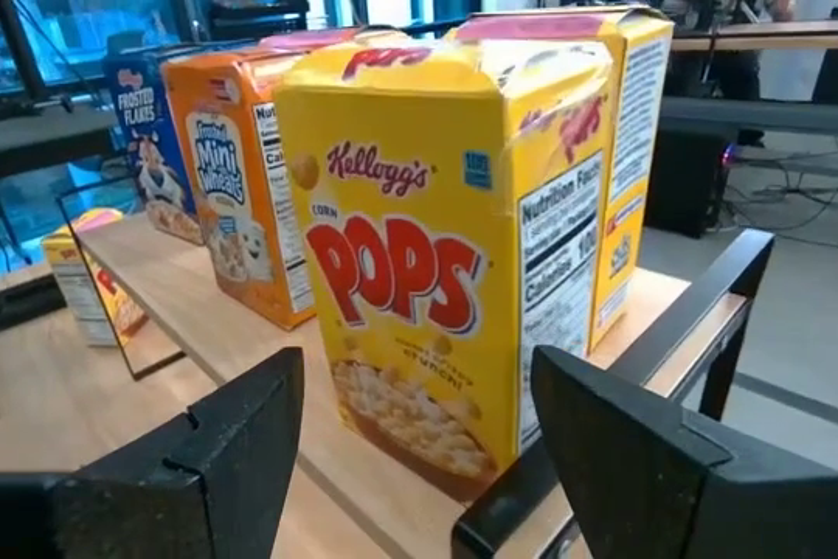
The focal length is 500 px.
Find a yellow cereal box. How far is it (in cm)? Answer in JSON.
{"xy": [447, 138], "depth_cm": 10.1}
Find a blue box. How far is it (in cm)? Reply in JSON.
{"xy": [134, 76], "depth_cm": 31.2}
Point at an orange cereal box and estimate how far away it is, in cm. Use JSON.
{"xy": [219, 84], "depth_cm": 20.2}
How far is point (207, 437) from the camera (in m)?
0.066
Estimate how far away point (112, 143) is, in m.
0.967
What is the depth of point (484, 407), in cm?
12.7
